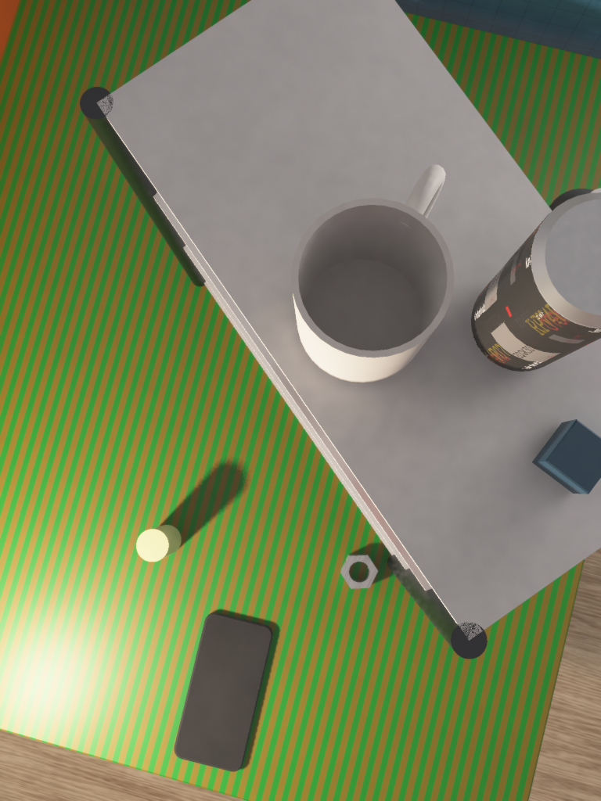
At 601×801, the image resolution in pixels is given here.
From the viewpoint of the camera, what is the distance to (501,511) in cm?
43.3

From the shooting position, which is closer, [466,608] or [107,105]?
[466,608]

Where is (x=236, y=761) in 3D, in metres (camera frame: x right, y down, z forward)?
(-0.063, 0.354, 0.803)

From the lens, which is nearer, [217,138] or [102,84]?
[217,138]

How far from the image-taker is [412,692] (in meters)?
0.813

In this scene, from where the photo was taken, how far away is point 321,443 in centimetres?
70.0

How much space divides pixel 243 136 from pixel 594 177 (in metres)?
0.535

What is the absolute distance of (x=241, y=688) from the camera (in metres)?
0.809

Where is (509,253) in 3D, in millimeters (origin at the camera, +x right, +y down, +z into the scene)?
(114, -80, 446)

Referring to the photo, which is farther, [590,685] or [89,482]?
[590,685]

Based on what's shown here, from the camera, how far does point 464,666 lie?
2.672ft

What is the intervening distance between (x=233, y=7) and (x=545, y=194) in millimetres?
392

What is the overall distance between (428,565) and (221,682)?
1.475ft

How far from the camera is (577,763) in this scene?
5.231 ft

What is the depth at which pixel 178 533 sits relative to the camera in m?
0.823

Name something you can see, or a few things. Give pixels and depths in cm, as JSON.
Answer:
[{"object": "cube", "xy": [572, 457], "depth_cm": 40.8}, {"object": "can", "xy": [545, 292], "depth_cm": 31.1}]

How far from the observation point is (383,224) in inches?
14.99

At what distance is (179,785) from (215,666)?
949 mm
